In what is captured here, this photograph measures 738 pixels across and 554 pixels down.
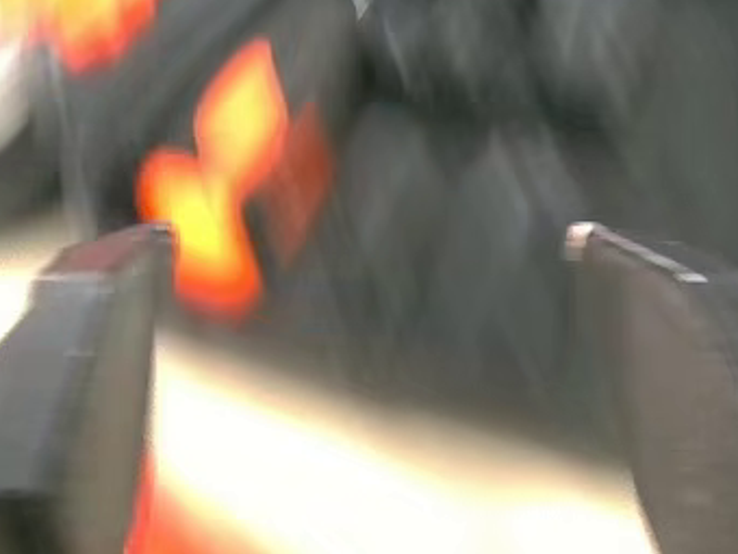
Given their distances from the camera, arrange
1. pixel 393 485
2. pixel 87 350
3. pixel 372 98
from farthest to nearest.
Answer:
1. pixel 372 98
2. pixel 393 485
3. pixel 87 350

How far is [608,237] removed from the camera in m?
0.141

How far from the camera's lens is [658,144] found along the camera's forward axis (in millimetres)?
189

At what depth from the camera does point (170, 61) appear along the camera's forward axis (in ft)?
0.597

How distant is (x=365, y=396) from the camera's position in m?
0.163

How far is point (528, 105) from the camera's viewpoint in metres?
0.194

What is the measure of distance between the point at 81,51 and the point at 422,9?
0.266 feet

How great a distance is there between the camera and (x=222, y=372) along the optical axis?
0.579ft

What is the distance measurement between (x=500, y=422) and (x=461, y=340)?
0.058ft

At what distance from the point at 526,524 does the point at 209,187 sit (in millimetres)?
84

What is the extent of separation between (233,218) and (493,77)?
0.234 feet

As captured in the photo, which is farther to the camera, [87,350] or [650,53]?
[650,53]

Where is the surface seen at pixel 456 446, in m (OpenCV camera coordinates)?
(0.016, 0.031, 0.162)

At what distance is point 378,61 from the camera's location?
7.72 inches

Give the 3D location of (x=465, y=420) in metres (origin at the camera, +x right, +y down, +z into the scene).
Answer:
(0.017, 0.026, 0.162)

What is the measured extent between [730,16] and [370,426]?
13.7 cm

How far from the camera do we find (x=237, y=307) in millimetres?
164

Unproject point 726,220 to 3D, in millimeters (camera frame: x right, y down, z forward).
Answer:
(70, -11, 173)

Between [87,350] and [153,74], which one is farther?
[153,74]

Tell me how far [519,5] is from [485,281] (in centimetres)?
8.5

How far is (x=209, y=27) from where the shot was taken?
19.1 centimetres

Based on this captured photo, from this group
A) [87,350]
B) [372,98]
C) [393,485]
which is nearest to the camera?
[87,350]
